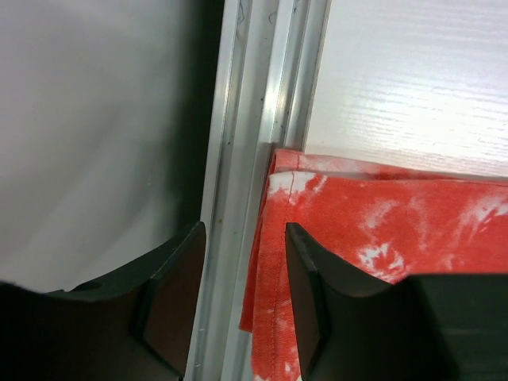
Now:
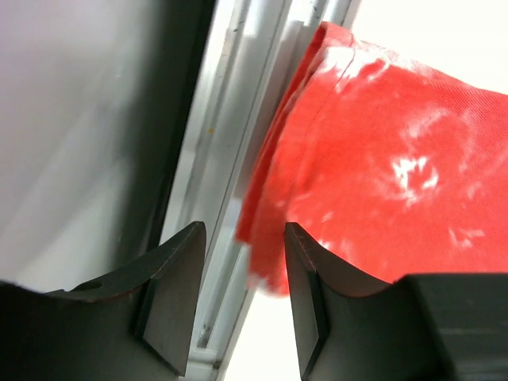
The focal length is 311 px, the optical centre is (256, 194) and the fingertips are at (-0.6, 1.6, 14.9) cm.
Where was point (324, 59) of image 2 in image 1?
[270, 184]
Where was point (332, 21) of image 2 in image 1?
[291, 140]
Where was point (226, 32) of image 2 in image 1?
[222, 146]
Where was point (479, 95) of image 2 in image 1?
[417, 187]
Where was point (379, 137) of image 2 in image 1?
[343, 233]
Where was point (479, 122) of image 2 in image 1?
[427, 206]
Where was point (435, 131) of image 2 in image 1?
[389, 220]
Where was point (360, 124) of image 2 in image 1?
[323, 225]
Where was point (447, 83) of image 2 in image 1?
[383, 183]
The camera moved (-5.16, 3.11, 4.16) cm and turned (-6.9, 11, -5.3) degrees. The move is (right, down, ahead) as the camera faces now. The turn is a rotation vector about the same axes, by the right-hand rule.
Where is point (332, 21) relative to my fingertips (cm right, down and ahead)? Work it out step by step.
In image 1: (291, 140)
Lens distortion: small
Corrected for the turn = (291, 140) rotated by (6.9, -11, 5.3) degrees = (238, 101)
Parallax in x = 238 - 332 = -94 px
Pixels from centre = 238 - 256 = -18 px
Depth = (focal length * move right - pixels from centre * move ahead) / parallax = (311 * (-5.16) - (-18) * 4.16) / (-94) = (-1604.76 - (-74.88)) / (-94) = -1529.88 / (-94) = 16.3 cm
Right of the camera = (x - centre x) * depth / focal length = (332 - 256) * 16.3 / 311 = 4.0 cm
Down from the camera = (y - centre y) * depth / focal length = (21 - 194) * 16.3 / 311 = -9.1 cm
Offset = (right, down, depth) - fingertips = (4.0, -9.1, 16.3) - (-0.6, 1.6, 14.9) = (4.6, -10.7, 1.4) cm
Would the fingertips close on that exact spot? no
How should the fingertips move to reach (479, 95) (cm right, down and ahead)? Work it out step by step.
In image 1: (417, 187)
Lens distortion: small
Corrected for the turn = (417, 187) rotated by (6.9, -11, 5.3) degrees = (350, 162)
Parallax in x = 350 - 479 = -129 px
Pixels from centre = 350 - 256 = 94 px
Depth = (focal length * move right - pixels from centre * move ahead) / parallax = (311 * (-5.16) - 94 * 4.16) / (-129) = (-1604.76 - 391.04) / (-129) = -1995.8 / (-129) = 15.5 cm
Right of the camera ~ 11.3 cm
Down from the camera ~ -5.0 cm
Offset = (right, down, depth) - fingertips = (11.3, -5.0, 15.5) - (-0.6, 1.6, 14.9) = (11.9, -6.6, 0.6) cm
Would the fingertips close on that exact spot? no
